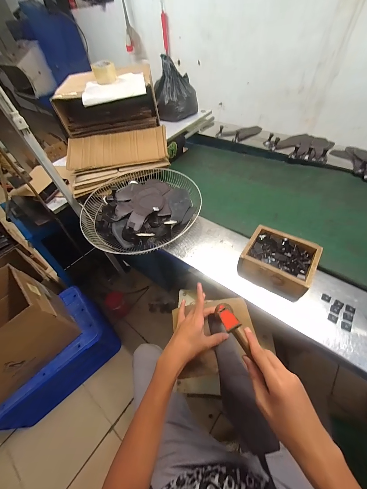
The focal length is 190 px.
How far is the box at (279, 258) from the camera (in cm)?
56.6
